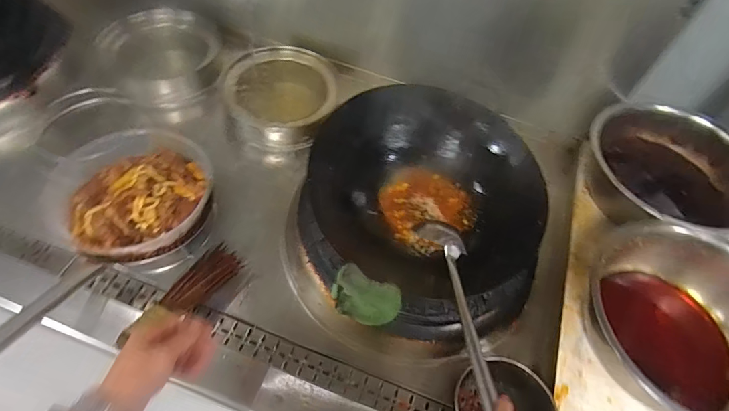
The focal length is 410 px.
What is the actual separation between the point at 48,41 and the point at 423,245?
1137 mm

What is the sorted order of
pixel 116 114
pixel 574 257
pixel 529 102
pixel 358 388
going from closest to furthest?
pixel 358 388
pixel 574 257
pixel 116 114
pixel 529 102

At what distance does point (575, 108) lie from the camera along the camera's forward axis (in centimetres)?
116.2

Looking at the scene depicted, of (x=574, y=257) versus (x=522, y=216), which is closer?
(x=522, y=216)

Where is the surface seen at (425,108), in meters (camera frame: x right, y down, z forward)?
(0.126, -0.203, 0.855)

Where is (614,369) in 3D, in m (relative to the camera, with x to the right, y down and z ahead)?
(0.459, 0.301, 0.749)

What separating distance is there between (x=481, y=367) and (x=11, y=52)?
52.17 inches

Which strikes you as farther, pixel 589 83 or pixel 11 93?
pixel 589 83

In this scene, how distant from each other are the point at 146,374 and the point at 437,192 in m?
0.650

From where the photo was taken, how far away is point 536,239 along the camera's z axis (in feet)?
2.467

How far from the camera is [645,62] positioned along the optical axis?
1033 millimetres

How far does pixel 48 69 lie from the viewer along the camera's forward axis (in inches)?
39.70

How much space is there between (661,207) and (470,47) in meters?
0.722

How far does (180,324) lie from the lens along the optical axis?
0.492 metres

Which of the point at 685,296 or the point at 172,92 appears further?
the point at 172,92

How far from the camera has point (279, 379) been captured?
2.262ft

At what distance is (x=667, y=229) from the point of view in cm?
75.7

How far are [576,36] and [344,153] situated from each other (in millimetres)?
815

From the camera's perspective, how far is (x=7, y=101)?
3.169 feet

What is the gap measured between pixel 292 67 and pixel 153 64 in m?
0.448

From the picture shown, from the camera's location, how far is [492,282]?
753 millimetres

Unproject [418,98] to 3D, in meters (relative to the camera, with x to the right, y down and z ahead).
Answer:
(0.111, -0.221, 0.846)

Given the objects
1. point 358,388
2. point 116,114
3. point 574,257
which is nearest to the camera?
point 358,388
